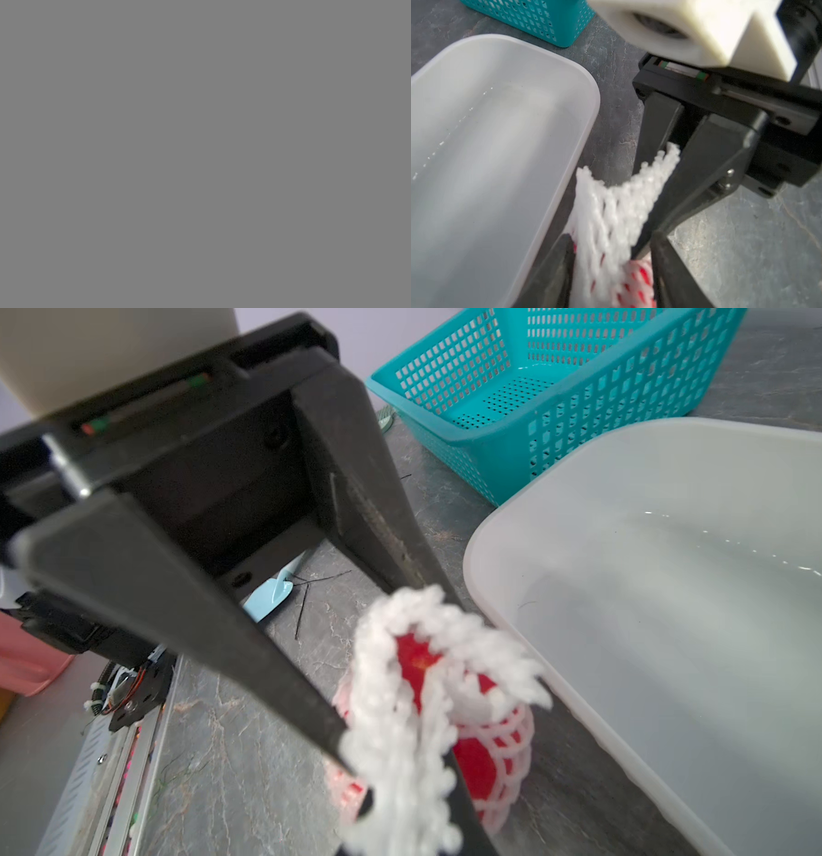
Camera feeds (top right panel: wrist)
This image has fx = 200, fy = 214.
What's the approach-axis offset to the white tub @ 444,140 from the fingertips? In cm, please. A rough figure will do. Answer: 12 cm
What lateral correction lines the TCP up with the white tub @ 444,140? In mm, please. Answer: left 175 mm
